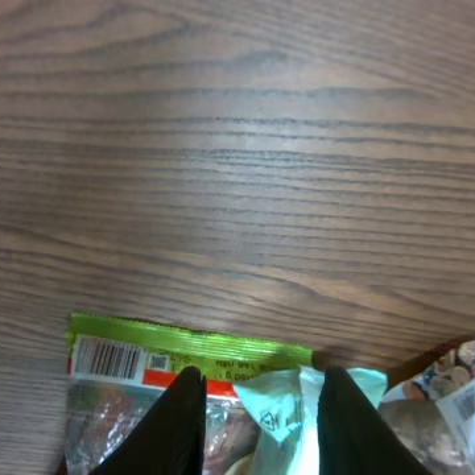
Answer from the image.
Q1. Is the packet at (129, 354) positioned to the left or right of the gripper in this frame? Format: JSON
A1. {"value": "left"}

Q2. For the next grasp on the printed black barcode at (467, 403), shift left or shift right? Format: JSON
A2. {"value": "right"}

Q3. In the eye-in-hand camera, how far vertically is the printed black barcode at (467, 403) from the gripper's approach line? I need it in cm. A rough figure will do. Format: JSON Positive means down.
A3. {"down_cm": 14}

